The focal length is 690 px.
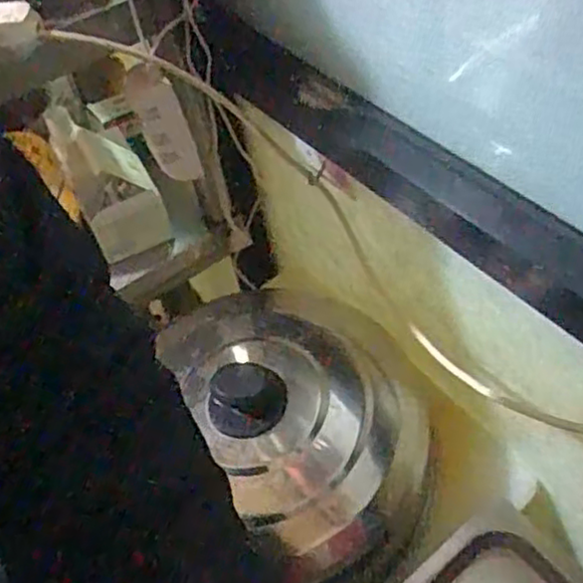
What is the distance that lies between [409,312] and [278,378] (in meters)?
0.162

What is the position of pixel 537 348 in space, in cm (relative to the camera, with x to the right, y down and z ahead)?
(20.2, 4.7, 55.7)

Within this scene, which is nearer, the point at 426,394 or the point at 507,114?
the point at 507,114

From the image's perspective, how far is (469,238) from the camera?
1.537 ft

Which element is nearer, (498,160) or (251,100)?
(498,160)

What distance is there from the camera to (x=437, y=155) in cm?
50.2

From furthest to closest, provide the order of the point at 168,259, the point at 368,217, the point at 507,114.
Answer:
the point at 168,259
the point at 368,217
the point at 507,114

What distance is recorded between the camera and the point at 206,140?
73.5cm

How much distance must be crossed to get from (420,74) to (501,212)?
0.393 feet

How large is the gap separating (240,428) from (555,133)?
14.32 inches

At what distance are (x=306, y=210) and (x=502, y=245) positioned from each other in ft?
1.072

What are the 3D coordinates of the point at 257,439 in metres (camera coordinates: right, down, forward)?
(-0.028, 0.126, 0.615)

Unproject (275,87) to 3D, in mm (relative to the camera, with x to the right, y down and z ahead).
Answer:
(-14, -180, 596)

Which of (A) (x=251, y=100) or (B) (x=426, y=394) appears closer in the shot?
(A) (x=251, y=100)

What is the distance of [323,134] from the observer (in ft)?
1.839

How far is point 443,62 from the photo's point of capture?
463mm

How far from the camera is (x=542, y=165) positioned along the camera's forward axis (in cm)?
43.3

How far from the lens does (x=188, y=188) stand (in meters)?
0.769

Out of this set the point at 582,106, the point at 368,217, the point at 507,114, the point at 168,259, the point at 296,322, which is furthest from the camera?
the point at 168,259

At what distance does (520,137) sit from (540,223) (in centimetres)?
5.8

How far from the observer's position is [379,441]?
0.681 m

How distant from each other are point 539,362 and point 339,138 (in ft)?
0.814

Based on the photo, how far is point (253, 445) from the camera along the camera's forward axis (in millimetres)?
614
